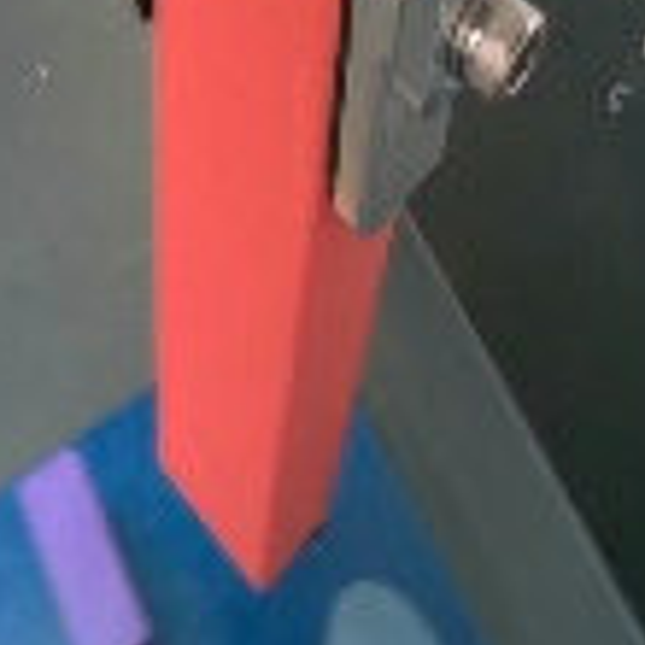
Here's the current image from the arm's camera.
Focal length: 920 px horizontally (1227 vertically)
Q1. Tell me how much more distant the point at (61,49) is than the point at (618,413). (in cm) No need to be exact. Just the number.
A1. 10

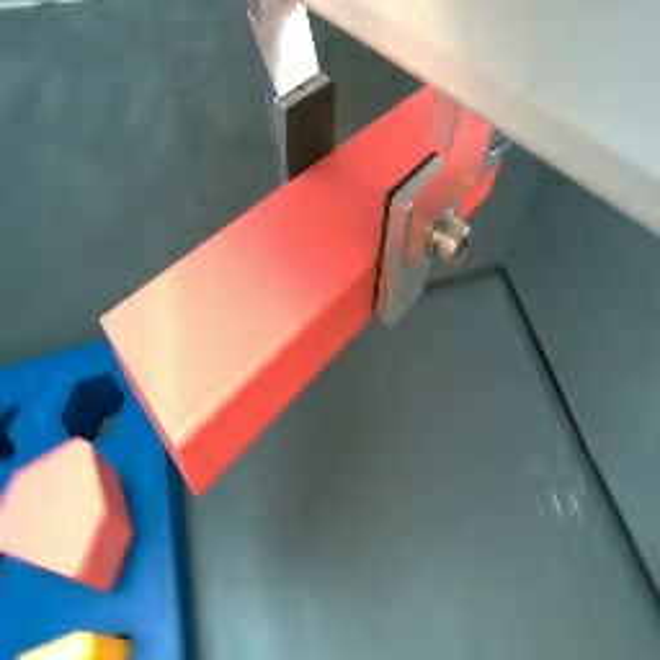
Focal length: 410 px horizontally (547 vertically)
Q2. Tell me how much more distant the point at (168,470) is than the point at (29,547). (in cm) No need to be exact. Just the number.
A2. 8

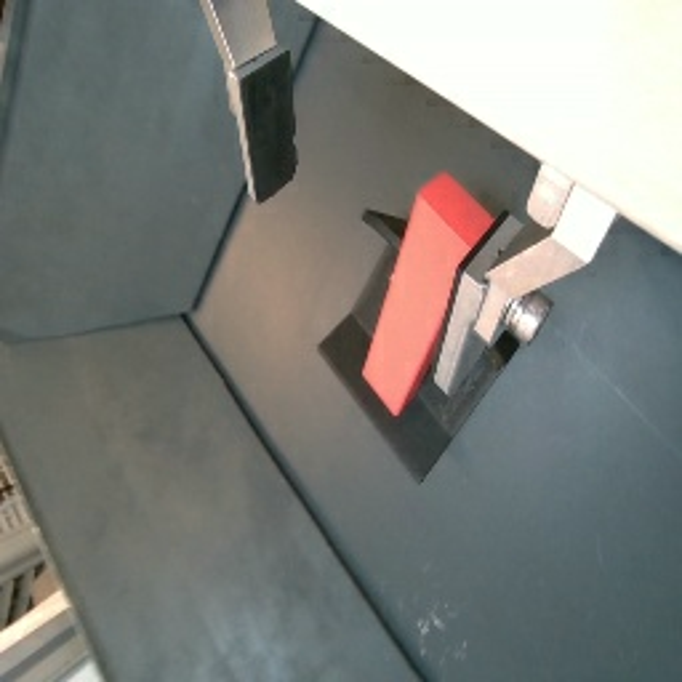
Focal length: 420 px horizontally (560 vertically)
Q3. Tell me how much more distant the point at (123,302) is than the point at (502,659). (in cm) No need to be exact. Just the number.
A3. 13

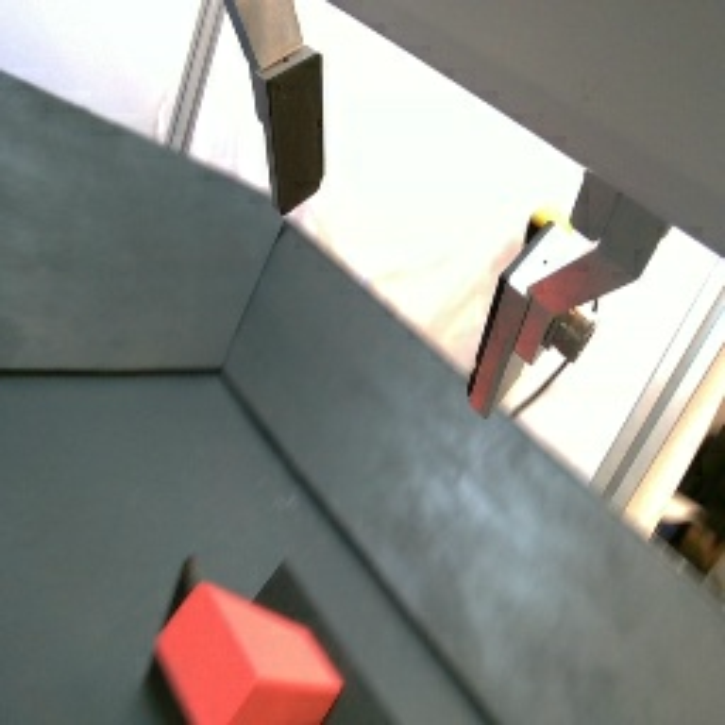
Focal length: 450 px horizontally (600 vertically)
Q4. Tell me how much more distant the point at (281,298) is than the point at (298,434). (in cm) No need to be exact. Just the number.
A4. 10

